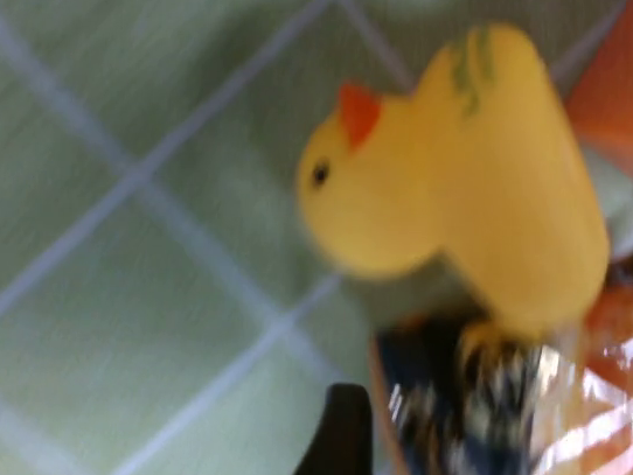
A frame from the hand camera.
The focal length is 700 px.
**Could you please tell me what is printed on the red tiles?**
The tiles are green, with no clear print.

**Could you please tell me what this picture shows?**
It shows a yellow toy duck with an orange beak on a green tiled surface, with a shiny package and other objects partly in view.

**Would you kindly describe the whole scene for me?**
A slightly blurry view looks down on green tiles with pale grout lines. A yellow toy lies on its side near the top right, next to a shiny, dark and colourful package. Something orange sits at the right edge, and a dark shape pokes in from the bottom.

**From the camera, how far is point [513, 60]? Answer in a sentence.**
Point [513, 60] lies at roughly 11.0 centimeters from the camera.

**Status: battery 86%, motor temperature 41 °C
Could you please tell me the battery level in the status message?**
86%

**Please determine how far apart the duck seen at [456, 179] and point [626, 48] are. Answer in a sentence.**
Point [626, 48] lies at a distance from the duck seen at [456, 179] of about 4.2 centimeters.

